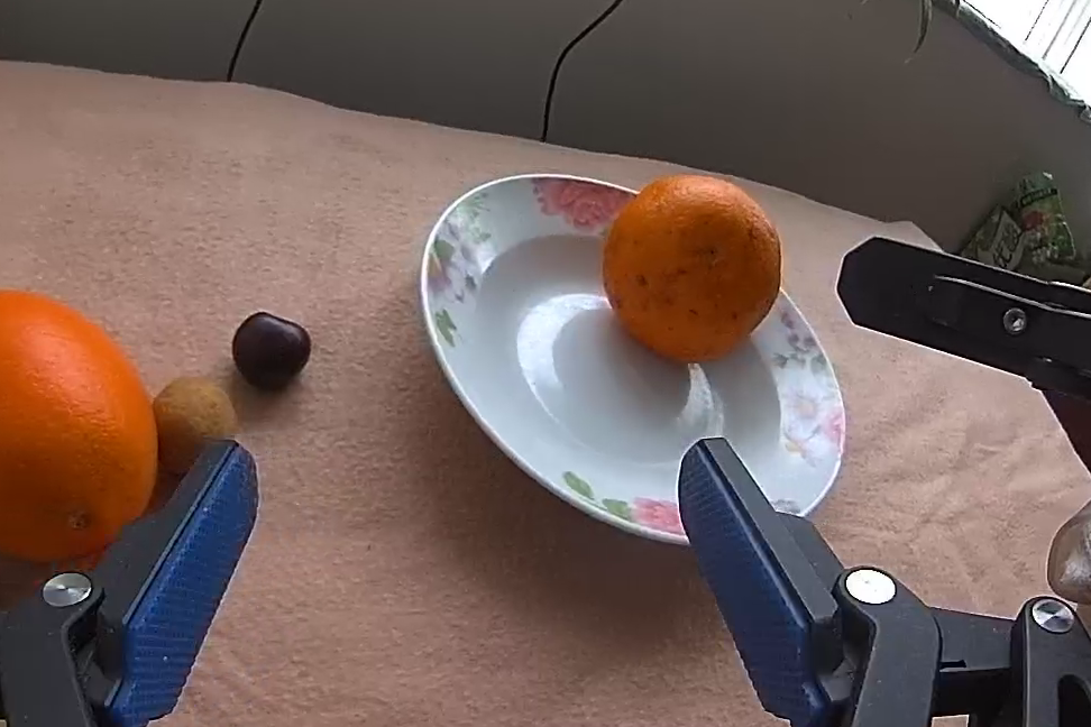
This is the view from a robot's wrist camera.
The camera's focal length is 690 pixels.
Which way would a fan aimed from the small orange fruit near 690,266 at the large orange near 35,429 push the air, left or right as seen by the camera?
left
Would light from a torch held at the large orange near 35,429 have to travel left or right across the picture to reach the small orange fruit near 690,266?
right
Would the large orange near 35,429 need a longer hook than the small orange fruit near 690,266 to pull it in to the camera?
no
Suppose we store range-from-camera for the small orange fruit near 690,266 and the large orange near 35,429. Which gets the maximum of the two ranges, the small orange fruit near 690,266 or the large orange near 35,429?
the small orange fruit
